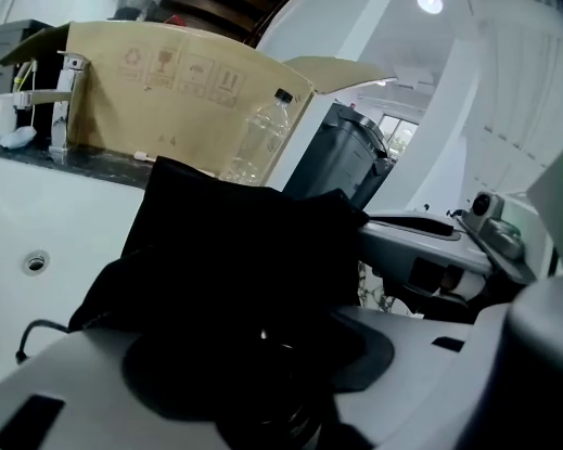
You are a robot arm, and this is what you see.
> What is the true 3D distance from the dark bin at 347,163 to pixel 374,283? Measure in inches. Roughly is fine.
Just about 25 inches.
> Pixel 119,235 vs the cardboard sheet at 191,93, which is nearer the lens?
It looks like pixel 119,235 is nearer.
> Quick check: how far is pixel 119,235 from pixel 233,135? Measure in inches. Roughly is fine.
My estimate is 11 inches.
